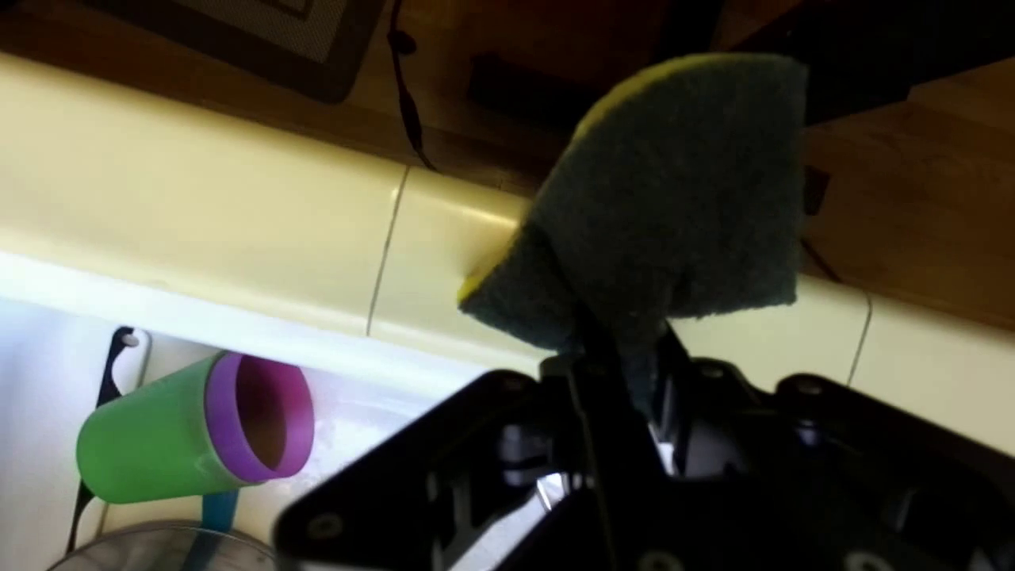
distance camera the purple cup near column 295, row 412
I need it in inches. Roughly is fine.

14in

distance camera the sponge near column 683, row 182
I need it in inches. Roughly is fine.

5in

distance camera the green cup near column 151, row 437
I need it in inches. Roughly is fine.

12in

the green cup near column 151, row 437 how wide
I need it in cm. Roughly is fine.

7cm

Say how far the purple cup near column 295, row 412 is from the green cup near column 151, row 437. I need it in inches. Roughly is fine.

3in

